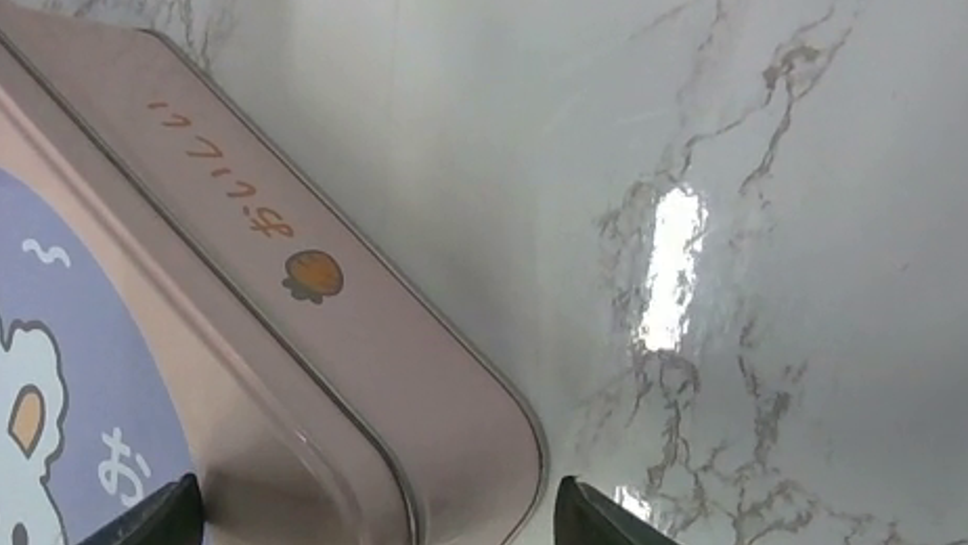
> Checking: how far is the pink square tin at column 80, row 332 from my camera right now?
164 mm
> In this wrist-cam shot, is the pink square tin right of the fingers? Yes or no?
No
